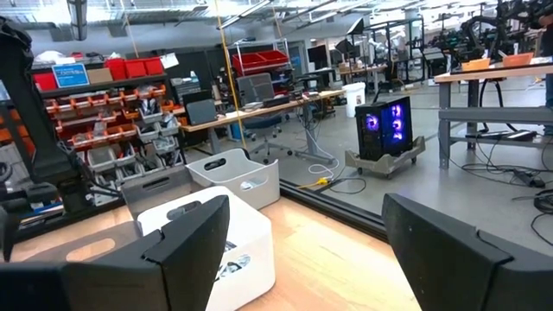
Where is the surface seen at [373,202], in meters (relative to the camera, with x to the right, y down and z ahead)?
(0.674, 0.321, 1.946)

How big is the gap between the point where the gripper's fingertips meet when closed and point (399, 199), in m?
0.035

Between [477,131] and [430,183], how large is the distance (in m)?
0.752

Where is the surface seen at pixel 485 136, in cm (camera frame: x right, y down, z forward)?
(161.9, -15.9, 215.4)

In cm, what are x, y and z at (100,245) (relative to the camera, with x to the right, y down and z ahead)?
(-31.8, 16.1, 50.0)

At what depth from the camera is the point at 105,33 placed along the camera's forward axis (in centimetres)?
367.7

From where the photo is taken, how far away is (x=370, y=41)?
168.18 inches

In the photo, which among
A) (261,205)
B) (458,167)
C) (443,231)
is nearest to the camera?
(443,231)

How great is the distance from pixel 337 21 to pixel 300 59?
92.3 centimetres

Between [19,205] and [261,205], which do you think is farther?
[261,205]

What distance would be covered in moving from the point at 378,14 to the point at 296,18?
128.7 cm

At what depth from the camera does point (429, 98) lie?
417.8cm

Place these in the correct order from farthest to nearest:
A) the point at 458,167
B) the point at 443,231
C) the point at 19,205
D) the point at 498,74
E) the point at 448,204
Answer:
the point at 458,167
the point at 448,204
the point at 498,74
the point at 19,205
the point at 443,231

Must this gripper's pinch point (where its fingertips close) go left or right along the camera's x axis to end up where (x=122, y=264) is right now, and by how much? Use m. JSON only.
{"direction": "left", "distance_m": 0.042}

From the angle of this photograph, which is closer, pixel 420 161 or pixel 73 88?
pixel 73 88

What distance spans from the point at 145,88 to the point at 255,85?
3.462 feet

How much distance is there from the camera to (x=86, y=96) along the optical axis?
5.358 ft

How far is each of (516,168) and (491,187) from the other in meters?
0.377

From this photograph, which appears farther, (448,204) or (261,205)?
(448,204)

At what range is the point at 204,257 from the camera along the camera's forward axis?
0.263 feet

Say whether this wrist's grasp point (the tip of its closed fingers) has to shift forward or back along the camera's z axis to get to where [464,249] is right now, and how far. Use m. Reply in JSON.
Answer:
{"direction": "back", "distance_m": 0.044}

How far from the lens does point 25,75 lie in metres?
0.534

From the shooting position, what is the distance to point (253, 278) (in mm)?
308

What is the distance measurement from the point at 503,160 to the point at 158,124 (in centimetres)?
264.4

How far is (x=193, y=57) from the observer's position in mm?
3513

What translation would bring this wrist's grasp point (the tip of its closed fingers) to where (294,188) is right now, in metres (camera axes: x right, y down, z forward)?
(0.024, 0.046, 0.453)

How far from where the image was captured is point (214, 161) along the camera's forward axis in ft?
2.163
